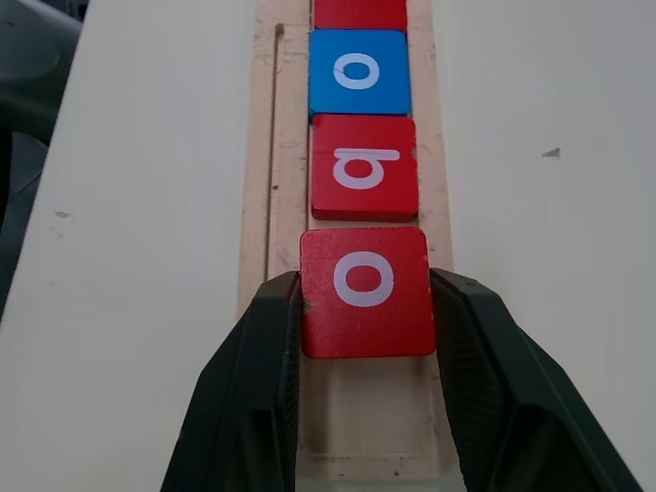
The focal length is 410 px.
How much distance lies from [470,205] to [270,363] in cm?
8.5

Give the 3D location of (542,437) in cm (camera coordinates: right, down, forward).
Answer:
(3.3, 2.9, 6.0)

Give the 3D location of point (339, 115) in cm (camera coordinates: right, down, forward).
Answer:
(0.5, -3.7, 11.5)

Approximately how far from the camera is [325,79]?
0.387 feet

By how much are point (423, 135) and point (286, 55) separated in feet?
0.167

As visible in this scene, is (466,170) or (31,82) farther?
(31,82)

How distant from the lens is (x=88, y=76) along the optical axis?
137 millimetres

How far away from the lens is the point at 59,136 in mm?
132

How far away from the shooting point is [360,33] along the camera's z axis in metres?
0.123

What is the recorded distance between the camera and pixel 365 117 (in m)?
0.115

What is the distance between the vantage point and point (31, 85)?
296 millimetres

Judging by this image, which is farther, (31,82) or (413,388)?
(31,82)

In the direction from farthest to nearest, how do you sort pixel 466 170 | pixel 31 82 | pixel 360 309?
1. pixel 31 82
2. pixel 466 170
3. pixel 360 309

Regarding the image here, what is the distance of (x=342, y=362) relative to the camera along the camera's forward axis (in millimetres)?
106

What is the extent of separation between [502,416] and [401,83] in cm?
9.4

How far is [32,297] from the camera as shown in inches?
4.67

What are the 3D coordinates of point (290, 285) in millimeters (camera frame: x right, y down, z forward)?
(-7, 9, 89)

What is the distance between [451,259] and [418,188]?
0.078 ft

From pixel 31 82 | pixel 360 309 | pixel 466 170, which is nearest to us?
pixel 360 309

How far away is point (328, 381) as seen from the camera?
4.12 inches

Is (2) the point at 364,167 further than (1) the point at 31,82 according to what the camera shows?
No

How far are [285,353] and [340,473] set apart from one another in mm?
50
